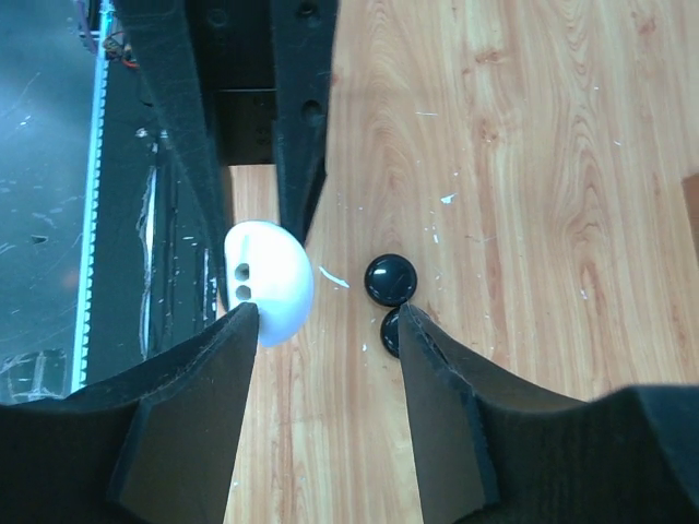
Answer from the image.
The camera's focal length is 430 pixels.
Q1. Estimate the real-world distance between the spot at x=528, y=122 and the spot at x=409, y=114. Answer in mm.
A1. roughly 124 millimetres

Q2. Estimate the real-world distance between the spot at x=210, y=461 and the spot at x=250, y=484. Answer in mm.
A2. roughly 318 millimetres

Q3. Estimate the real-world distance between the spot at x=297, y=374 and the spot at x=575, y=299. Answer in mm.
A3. roughly 274 millimetres

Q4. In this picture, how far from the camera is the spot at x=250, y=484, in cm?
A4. Its depth is about 37.2 centimetres.

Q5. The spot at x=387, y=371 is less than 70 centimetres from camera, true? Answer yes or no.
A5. Yes.

